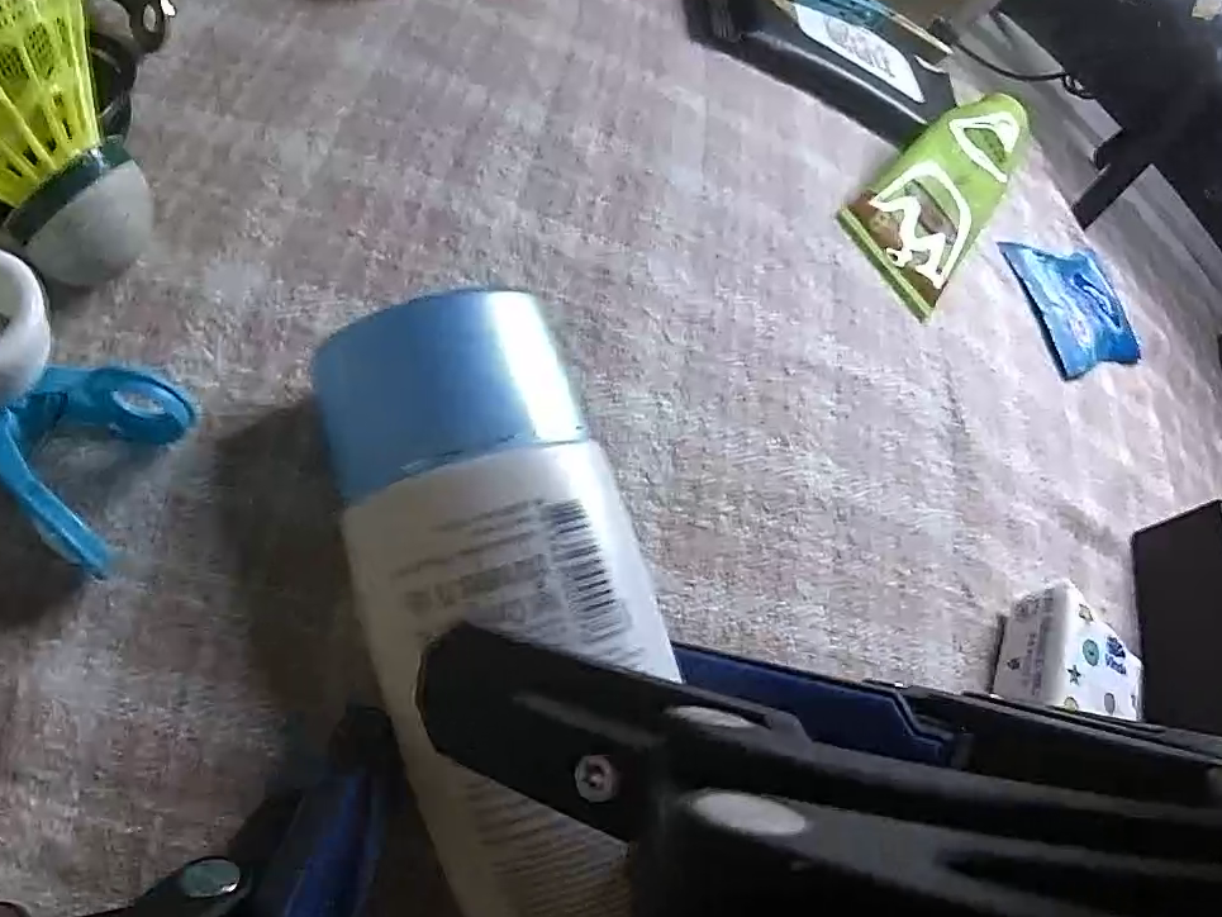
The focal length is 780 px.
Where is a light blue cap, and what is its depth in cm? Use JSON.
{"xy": [438, 379], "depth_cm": 11.9}
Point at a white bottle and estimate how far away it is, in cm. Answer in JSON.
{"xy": [480, 493], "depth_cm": 11.5}
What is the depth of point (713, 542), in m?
0.167
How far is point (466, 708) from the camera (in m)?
0.096
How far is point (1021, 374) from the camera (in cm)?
25.2
